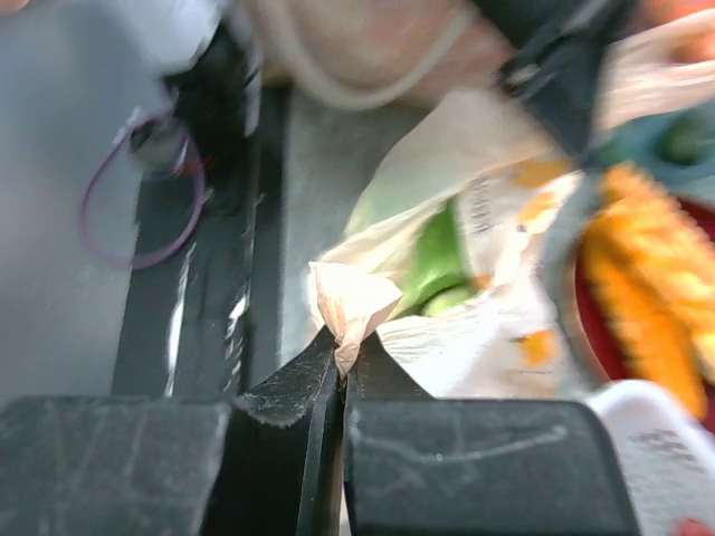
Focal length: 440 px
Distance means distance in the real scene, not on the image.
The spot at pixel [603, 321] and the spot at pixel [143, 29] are 52.7cm apart.
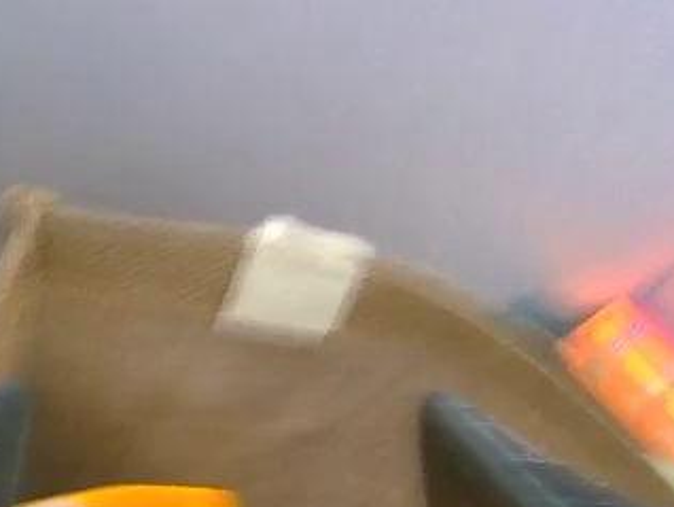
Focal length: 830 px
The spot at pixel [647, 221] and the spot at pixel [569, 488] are 57.9cm apart.
